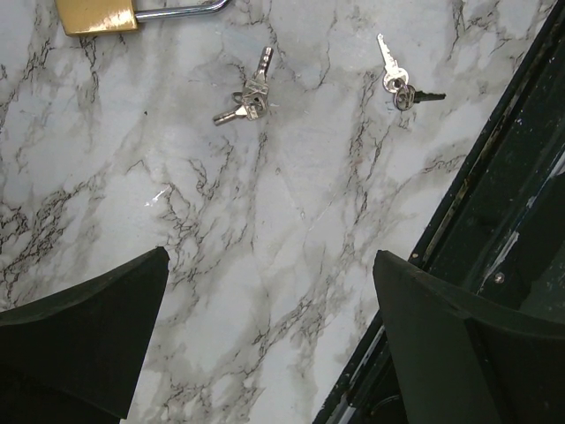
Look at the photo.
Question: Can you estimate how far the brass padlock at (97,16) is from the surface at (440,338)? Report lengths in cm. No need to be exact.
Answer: roughly 26 centimeters

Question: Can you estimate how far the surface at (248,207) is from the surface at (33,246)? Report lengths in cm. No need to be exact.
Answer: roughly 17 centimeters

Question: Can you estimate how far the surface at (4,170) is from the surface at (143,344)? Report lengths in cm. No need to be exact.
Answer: roughly 21 centimeters

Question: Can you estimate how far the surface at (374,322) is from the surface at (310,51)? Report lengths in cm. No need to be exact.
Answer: roughly 26 centimeters

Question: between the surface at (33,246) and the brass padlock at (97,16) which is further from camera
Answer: the surface at (33,246)

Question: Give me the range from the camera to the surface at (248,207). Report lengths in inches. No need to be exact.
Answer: roughly 11 inches

